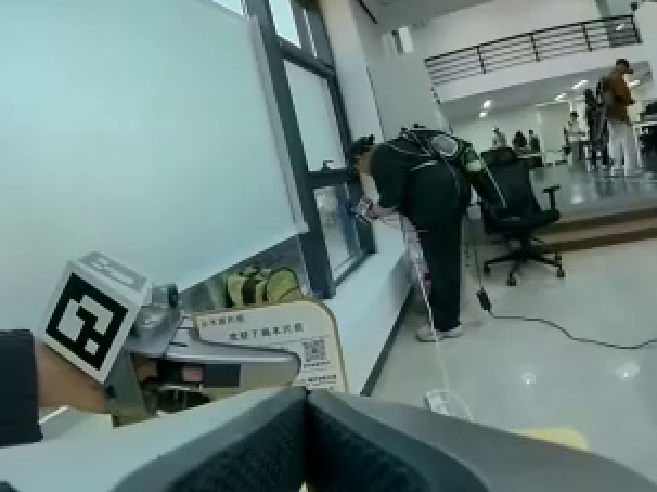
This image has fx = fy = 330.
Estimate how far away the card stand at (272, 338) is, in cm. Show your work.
Real size ~ 12.2 cm
Endpoints: (194, 328), (338, 347)
Size in the image = sqrt((338 - 194)**2 + (347 - 328)**2) = 145 px
Depth = focal length * real size / size in the image = 330 * 12.2 / 145 = 27.8 cm
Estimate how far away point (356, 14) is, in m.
2.47
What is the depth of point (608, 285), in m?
1.66
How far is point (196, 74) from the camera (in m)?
1.24
